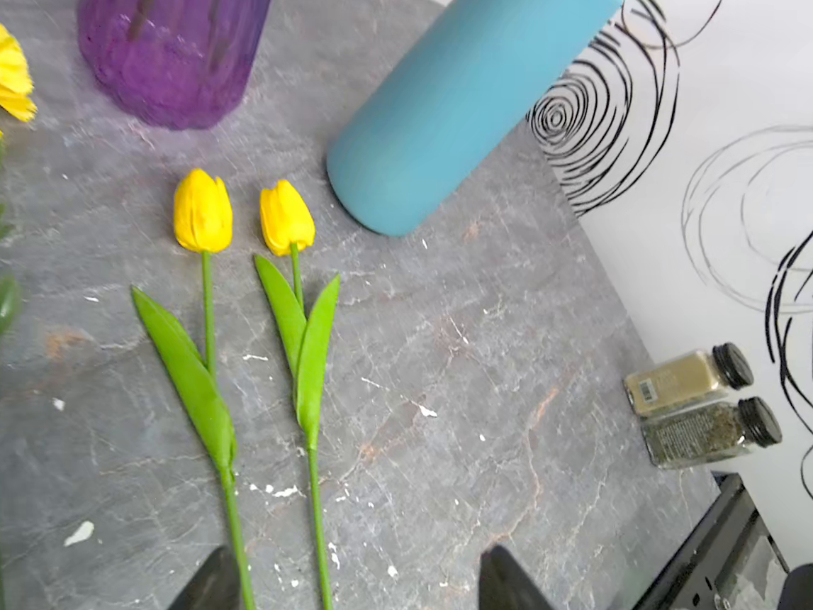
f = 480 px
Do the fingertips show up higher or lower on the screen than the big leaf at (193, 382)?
lower
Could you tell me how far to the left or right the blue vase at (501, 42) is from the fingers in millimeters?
82 mm right
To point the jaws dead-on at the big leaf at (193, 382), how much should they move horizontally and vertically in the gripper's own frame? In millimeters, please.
88 mm left, 63 mm down
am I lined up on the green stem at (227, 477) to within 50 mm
no
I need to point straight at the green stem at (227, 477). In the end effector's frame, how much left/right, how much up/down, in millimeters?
68 mm left, 97 mm down
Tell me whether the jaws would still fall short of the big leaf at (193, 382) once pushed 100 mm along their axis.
yes
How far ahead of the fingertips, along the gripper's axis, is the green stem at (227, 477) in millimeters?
about 112 mm
